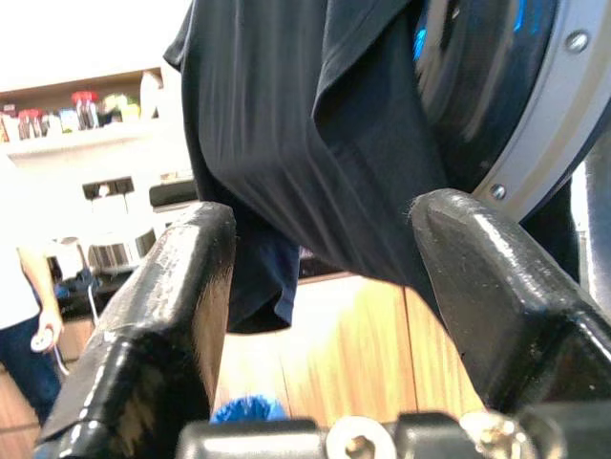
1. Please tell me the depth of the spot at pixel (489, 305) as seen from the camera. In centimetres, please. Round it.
7
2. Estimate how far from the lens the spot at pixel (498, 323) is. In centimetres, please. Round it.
7
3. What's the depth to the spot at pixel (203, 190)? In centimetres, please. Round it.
41
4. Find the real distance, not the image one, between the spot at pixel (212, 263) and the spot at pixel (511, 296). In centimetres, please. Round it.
5
